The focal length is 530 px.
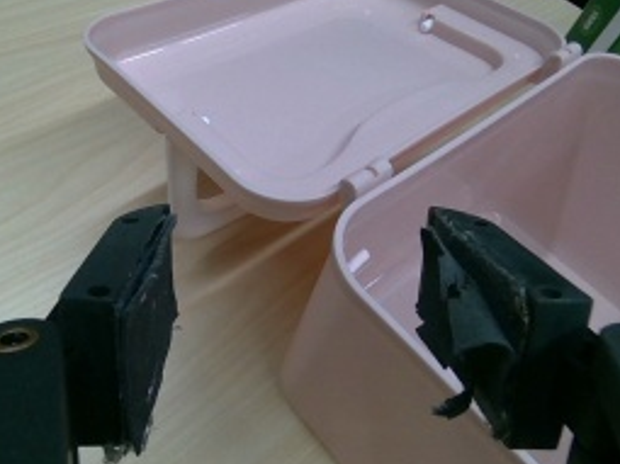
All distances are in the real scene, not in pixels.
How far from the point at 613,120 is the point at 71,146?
316 millimetres

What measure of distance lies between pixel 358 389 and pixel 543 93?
16.1 centimetres

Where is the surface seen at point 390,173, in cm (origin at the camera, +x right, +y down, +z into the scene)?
(2.8, -2.1, 19.4)

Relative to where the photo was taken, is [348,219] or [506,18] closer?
[348,219]

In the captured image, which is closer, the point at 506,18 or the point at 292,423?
the point at 292,423

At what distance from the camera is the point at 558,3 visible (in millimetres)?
581

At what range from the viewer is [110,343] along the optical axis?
0.231 ft

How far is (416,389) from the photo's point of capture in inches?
6.65

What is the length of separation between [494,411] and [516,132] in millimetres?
203

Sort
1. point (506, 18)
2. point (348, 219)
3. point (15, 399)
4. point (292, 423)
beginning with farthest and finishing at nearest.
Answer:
point (506, 18)
point (292, 423)
point (348, 219)
point (15, 399)

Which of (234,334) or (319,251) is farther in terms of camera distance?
(319,251)

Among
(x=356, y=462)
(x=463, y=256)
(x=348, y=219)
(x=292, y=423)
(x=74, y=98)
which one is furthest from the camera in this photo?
(x=74, y=98)

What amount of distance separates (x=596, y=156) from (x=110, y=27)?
0.271 meters

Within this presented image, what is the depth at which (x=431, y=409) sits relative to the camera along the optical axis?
0.167 m

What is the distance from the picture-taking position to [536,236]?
363 mm

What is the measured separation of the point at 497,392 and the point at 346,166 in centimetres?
13.9

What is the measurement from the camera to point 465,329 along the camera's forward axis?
8.7 centimetres

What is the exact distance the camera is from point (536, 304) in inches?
3.01

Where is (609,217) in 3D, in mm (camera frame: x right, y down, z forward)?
(172, -9, 323)

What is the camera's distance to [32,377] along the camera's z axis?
60 millimetres

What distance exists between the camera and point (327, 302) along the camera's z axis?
188 millimetres

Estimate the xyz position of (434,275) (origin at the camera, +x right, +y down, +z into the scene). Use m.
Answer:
(0.023, 0.008, 0.103)

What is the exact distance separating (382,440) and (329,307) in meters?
0.060
